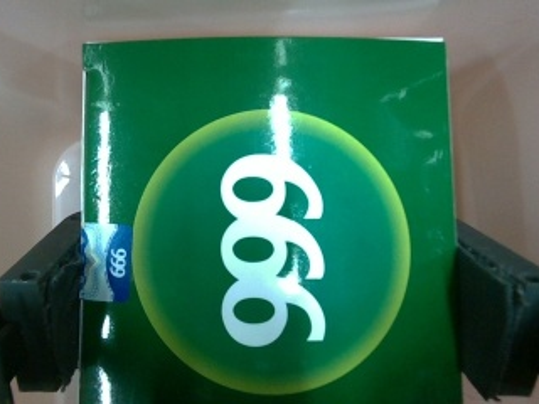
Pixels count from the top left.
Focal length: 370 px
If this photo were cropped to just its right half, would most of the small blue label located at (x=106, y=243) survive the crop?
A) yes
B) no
B) no
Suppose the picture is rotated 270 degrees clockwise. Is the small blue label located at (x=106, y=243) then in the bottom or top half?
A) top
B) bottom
B) bottom
